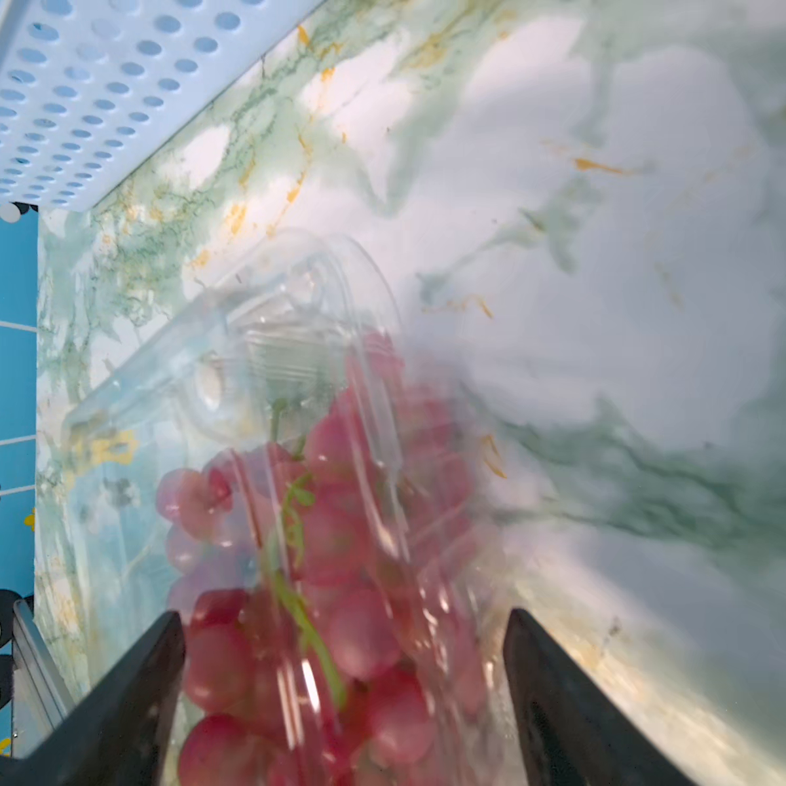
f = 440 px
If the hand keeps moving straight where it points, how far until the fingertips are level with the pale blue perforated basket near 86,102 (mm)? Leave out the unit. 161
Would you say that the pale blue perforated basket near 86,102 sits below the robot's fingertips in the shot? no
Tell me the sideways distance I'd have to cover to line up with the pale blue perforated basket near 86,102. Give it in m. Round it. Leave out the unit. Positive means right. -0.11
